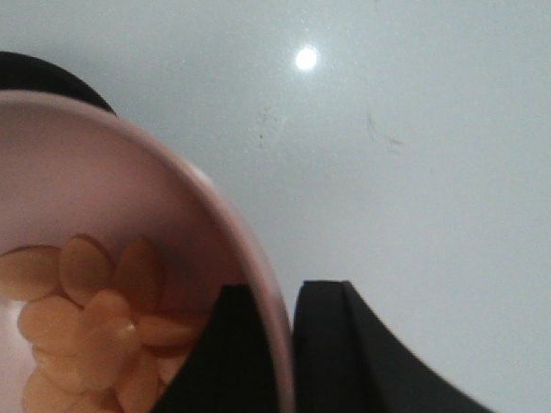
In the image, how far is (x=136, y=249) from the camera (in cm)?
14.6

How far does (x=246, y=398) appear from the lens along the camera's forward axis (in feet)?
0.253

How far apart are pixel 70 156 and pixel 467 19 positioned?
1.003 ft

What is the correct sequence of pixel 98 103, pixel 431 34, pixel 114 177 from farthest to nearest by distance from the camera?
pixel 431 34, pixel 98 103, pixel 114 177

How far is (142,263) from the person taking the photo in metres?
0.146

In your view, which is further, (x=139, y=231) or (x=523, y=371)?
(x=523, y=371)

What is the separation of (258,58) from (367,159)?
0.339 feet

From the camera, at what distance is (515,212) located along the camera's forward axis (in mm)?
302

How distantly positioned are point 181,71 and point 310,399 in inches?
10.96

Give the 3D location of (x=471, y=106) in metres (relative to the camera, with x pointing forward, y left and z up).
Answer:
(0.315, -0.134, 0.069)

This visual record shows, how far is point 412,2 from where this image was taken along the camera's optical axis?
1.078ft

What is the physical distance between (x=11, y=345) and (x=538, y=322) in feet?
0.923

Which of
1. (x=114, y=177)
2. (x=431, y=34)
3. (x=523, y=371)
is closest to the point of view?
(x=114, y=177)

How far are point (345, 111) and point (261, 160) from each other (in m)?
0.067

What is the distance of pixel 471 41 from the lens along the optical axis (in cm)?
32.4

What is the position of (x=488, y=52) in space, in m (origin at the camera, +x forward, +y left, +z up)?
(0.322, -0.150, 0.108)

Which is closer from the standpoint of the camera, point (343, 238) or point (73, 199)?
point (73, 199)

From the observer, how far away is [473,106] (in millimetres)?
315

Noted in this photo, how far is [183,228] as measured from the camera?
0.467 ft

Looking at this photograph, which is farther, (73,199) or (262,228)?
(262,228)

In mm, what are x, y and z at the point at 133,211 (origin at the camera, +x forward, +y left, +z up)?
(141, 43, -2)

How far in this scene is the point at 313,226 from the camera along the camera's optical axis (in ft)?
0.979

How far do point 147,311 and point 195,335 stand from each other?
0.75 inches
